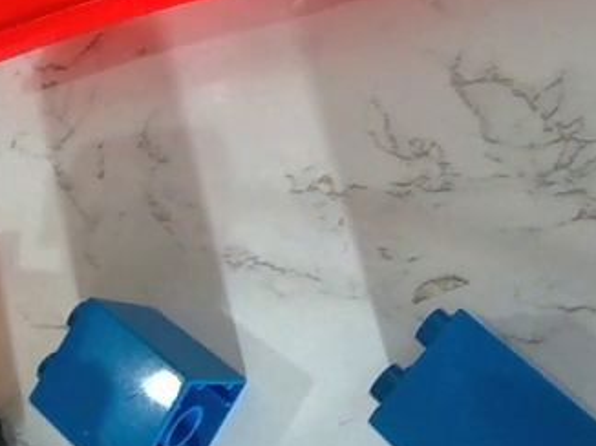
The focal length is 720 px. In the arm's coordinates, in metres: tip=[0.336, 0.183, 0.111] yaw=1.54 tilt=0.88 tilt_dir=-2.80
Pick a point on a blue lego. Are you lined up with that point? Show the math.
Blue lego: at (481, 424)
Going straight down, the gripper lands at: (409, 417)
Gap right in the picture ≈ 0.014 m
Gap up in the picture ≈ -0.002 m
Picture right, in the arm's axes = (cos(yaw), sin(yaw)) = (cos(1.54), sin(1.54)) = (0.031, 1.000)
Picture up, in the arm's axes = (-sin(yaw), cos(yaw)) = (-1.000, 0.031)
Move = gap right × picture right + gap up × picture up = 0.014 × (0.031, 1.000) + (-0.002) × (-1.000, 0.031) = (0.002, 0.014) m
Target = tip + move = (0.336, 0.183) + (0.002, 0.014) = (0.338, 0.197) m
Distance to move = √(0.002² + 0.014²) = 0.014 m
Lined up (within 0.02 m)? 0.014 < 0.02, so yes
